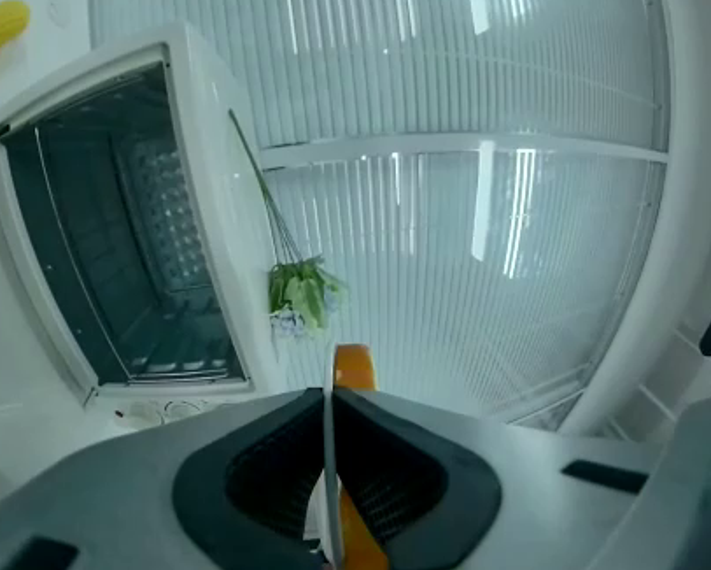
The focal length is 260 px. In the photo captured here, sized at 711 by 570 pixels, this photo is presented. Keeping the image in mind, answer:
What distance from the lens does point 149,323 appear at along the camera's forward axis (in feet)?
1.192

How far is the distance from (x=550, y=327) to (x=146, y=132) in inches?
46.96

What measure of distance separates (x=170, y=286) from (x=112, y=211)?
18.7 cm

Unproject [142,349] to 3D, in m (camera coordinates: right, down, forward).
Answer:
(-0.300, 0.101, 0.305)

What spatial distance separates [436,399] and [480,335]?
271 mm

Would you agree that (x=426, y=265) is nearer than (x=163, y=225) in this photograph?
No

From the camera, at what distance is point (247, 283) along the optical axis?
240mm

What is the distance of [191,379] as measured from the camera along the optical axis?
0.270 m

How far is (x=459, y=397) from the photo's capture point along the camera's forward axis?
0.885 m

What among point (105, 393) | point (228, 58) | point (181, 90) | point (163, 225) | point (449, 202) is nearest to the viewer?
point (181, 90)

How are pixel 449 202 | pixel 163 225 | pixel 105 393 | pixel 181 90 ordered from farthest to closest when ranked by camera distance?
pixel 449 202
pixel 163 225
pixel 105 393
pixel 181 90

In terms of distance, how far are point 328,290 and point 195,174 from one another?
23.0 centimetres

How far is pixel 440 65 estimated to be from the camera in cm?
38.3

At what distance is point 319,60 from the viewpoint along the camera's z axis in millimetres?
343

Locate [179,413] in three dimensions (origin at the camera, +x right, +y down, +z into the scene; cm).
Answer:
(-20.2, 15.8, 26.0)

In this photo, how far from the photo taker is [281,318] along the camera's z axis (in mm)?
312

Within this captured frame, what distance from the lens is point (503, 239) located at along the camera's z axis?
599 mm

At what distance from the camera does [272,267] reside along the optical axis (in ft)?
1.152

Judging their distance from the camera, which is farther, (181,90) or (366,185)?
(366,185)

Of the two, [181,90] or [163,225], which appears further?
[163,225]

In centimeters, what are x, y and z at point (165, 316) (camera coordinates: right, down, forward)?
(-32.3, 6.1, 38.5)

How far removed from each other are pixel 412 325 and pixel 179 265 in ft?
1.787

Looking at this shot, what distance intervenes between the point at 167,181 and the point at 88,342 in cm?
29.0
